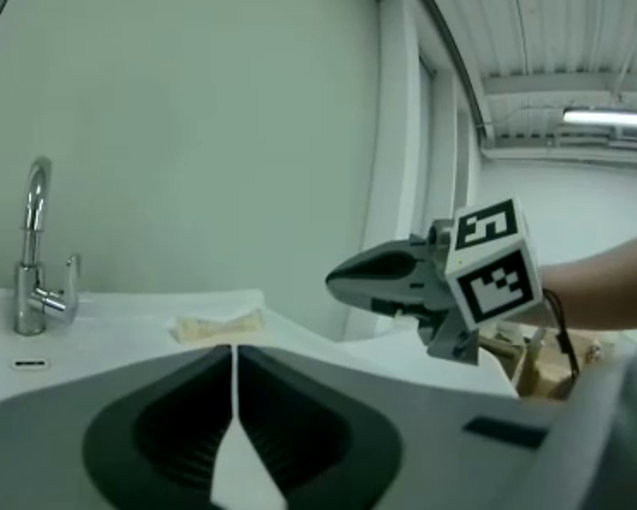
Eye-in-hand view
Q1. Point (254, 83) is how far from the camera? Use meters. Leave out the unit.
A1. 0.681

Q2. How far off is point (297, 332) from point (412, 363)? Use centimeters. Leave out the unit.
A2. 60.5

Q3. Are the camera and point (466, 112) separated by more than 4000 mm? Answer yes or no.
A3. No

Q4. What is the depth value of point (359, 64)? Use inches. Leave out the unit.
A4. 44.6

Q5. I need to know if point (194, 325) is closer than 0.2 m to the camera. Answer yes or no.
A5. No

